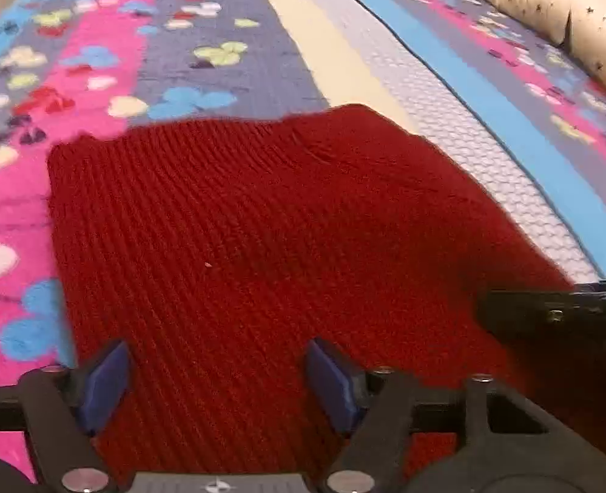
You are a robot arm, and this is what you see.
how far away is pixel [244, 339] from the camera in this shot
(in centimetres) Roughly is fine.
Estimated at 15 cm.
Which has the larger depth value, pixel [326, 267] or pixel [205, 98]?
Pixel [205, 98] is further.
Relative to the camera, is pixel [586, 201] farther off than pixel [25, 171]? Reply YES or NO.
YES
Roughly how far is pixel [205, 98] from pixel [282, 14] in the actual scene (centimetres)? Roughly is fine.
Roughly 33 cm.
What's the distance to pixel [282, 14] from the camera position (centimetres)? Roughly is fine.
67 cm.
